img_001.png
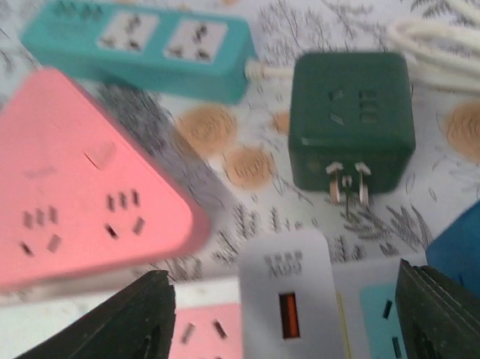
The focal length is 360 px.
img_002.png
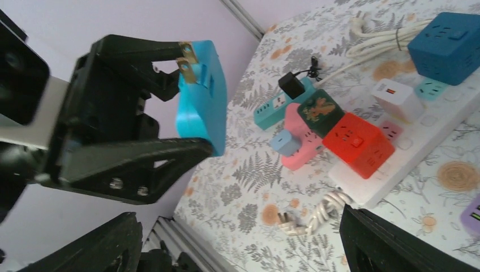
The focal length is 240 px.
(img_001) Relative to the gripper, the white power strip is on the left.
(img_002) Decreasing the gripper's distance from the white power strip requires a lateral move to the right.
